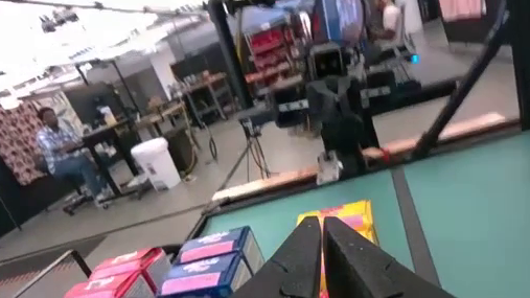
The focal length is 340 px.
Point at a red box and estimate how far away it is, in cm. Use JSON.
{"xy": [125, 287], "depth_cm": 31.8}
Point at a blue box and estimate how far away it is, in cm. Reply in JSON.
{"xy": [235, 241], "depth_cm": 32.3}
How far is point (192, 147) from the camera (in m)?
4.58
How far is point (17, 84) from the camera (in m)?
4.36
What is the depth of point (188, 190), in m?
3.85
